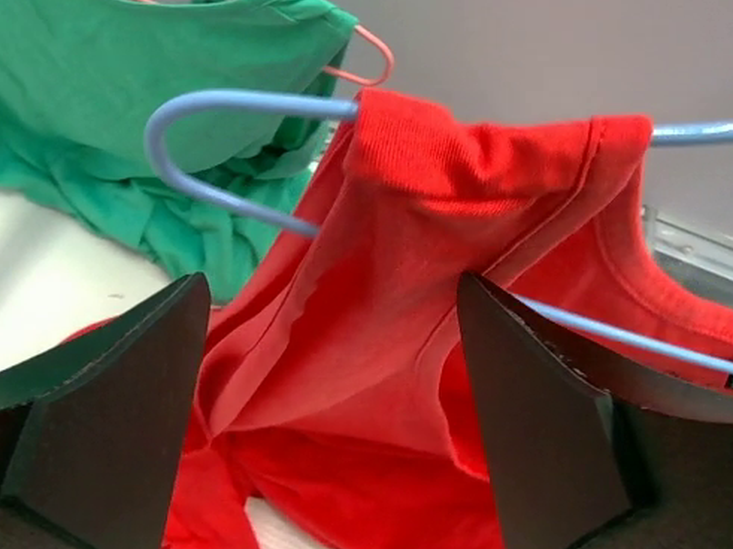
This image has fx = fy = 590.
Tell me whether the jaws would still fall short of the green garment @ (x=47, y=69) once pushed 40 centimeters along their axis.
No.
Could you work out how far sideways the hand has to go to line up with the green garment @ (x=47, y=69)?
22.2 centimeters left.
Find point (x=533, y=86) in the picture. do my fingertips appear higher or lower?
Lower.
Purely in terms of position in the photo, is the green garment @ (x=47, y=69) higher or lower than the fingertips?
Higher.
